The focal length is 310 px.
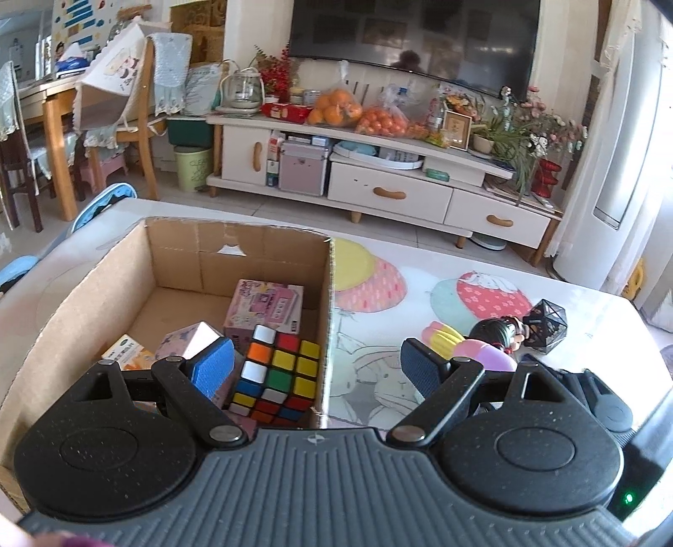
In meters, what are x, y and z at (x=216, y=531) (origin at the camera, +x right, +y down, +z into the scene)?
(-0.017, 0.043, 0.040)

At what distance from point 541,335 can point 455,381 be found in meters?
0.339

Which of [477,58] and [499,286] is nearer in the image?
[499,286]

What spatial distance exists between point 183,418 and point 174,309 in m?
0.298

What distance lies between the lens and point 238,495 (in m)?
0.047

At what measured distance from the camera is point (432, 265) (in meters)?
0.454

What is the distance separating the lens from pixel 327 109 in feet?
4.637

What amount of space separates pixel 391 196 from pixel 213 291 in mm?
1358

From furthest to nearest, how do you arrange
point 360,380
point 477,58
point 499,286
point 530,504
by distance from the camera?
point 477,58, point 499,286, point 360,380, point 530,504

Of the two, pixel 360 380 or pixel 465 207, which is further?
pixel 465 207

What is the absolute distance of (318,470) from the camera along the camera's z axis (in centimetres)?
5.4

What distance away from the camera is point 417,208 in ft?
5.094

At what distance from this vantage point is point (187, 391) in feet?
0.263

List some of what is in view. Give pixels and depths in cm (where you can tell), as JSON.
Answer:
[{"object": "open cardboard box", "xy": [105, 278], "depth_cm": 27.2}, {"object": "small orange carton", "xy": [126, 351]}, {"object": "table", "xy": [421, 320]}]

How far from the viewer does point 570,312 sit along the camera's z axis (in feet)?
1.297

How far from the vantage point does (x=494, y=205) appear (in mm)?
1422

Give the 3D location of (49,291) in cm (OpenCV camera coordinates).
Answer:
(-36.9, 1.4, 32.7)
